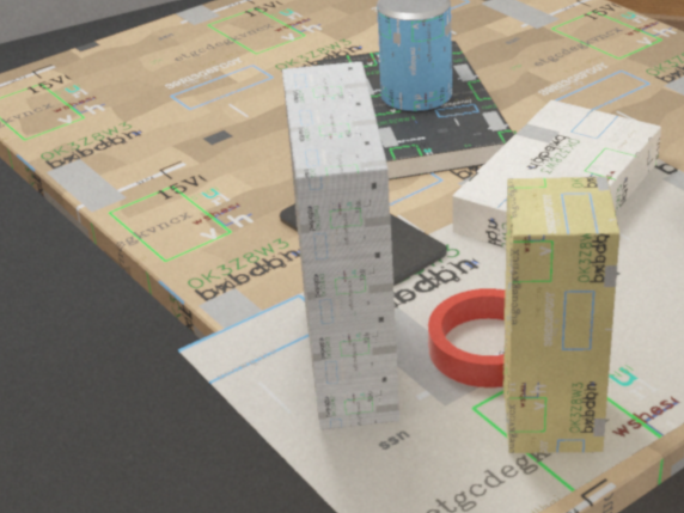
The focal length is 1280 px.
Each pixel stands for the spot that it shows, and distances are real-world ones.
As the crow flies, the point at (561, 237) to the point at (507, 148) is 39.6 cm.
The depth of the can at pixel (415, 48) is 126.8 cm.
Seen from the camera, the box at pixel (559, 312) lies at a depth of 85.8 cm.
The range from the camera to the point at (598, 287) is 84.4 cm.
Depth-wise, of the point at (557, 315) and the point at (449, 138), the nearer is the point at (557, 315).
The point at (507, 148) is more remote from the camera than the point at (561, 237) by 38.6 cm.
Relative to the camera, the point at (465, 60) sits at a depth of 140.4 cm.
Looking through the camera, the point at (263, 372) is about 102.7 cm away.
